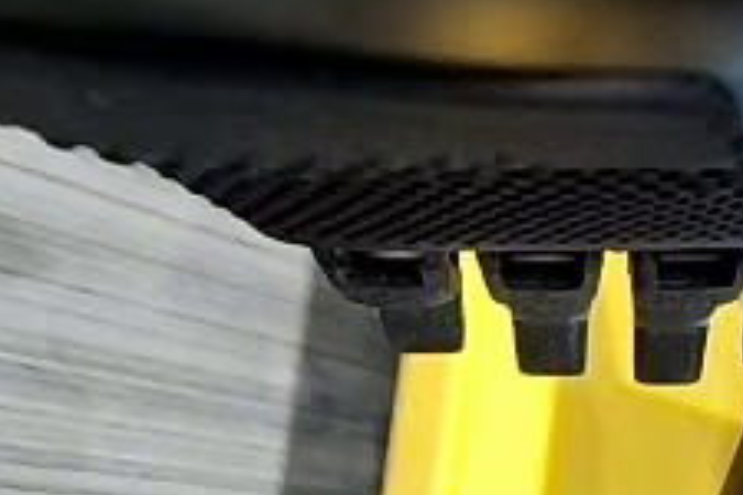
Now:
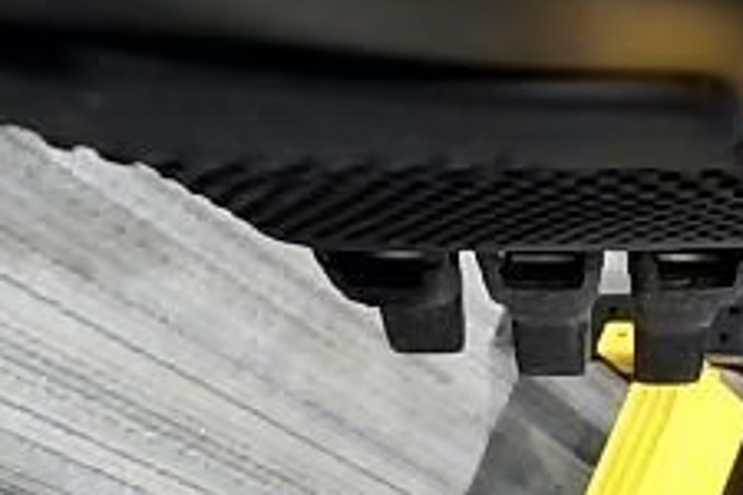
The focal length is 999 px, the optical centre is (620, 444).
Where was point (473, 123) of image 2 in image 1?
on the gripper
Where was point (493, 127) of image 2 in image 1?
on the gripper
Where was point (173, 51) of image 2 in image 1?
on the gripper
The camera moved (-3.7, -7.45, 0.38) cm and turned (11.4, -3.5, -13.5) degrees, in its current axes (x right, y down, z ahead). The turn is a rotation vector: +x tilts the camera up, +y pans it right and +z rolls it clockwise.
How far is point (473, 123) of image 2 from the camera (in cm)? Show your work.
Same point in image 1: it moves with the camera, so can't triangulate
Depth by eye: about 6.5 cm
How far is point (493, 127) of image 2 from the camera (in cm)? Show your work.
Same point in image 1: it moves with the camera, so can't triangulate
Depth by eye: about 6.5 cm
